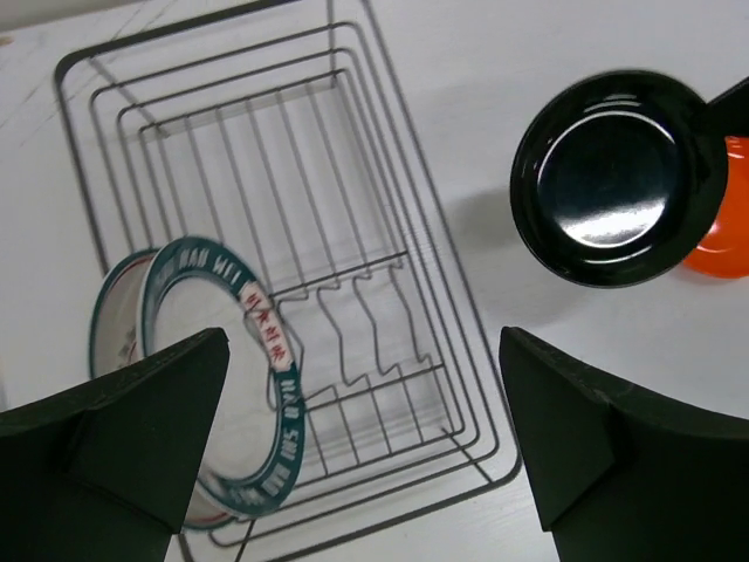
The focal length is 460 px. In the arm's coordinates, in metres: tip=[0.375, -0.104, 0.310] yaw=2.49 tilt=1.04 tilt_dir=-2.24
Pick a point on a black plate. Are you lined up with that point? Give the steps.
Black plate: at (617, 184)
Spot straight below the gripper: (363, 351)
Offset right in the image ≈ 0.181 m
Offset up in the image ≈ 0.113 m
Image right, in the arm's axes = (cos(yaw), sin(yaw)) = (cos(2.49), sin(2.49)) = (-0.795, 0.606)
Image up, in the arm's axes = (-sin(yaw), cos(yaw)) = (-0.606, -0.795)
Move = offset right × image right + offset up × image up = 0.181 × (-0.795, 0.606) + 0.113 × (-0.606, -0.795) = (-0.212, 0.020) m
New position = tip + move = (0.375, -0.104) + (-0.212, 0.020) = (0.163, -0.084) m
Length of the move = √((-0.212)² + 0.020²) = 0.213 m
Lined up (within 0.02 m)? 0.213 ≥ 0.02, so no
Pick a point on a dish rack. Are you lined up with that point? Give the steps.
Dish rack: at (251, 125)
Spot straight below the gripper: (363, 351)
Offset right in the image ≈ -0.112 m
Offset up in the image ≈ 0.224 m
Image right, in the arm's axes = (cos(yaw), sin(yaw)) = (cos(2.49), sin(2.49)) = (-0.795, 0.606)
Image up, in the arm's axes = (-sin(yaw), cos(yaw)) = (-0.606, -0.795)
Move = offset right × image right + offset up × image up = -0.112 × (-0.795, 0.606) + 0.224 × (-0.606, -0.795) = (-0.047, -0.246) m
New position = tip + move = (0.375, -0.104) + (-0.047, -0.246) = (0.328, -0.350) m
Length of the move = √((-0.047)² + (-0.246)²) = 0.250 m
Lined up (within 0.02 m)? 0.250 ≥ 0.02, so no
